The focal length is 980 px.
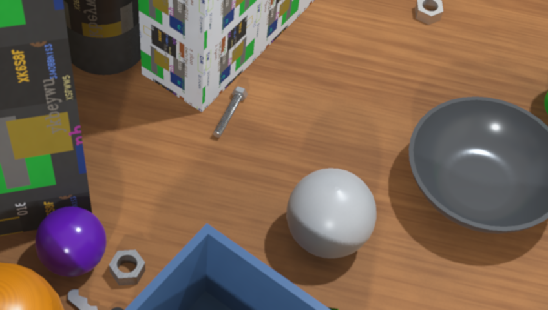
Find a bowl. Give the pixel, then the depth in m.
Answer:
(483,164), 0.682 m

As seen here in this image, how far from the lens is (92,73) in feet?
2.317

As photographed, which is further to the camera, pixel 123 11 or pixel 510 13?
pixel 510 13

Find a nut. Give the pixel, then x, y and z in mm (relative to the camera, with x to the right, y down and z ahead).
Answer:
[426,14], at (117, -108, 753)

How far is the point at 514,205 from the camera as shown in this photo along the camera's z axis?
0.665 m

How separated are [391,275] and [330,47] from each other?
0.194 m

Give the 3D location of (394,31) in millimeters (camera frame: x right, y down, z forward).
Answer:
(92, -94, 753)

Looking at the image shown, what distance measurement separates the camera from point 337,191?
596 mm

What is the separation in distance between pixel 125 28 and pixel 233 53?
7.6 cm

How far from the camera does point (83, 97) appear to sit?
69.4 centimetres

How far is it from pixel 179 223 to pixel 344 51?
19.3cm

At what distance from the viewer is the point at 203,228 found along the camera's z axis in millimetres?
556

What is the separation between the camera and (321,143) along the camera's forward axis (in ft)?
2.254

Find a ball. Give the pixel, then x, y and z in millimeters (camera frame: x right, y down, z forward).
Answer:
(70, 241), at (-120, 51, 581)

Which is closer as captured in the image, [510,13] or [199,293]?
[199,293]

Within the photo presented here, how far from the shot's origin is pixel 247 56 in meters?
0.710

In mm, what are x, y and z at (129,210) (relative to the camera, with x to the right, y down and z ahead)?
(-94, 37, 643)

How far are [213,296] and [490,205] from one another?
199 mm

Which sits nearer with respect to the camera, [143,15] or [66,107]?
[66,107]

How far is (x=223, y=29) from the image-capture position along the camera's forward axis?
648 mm
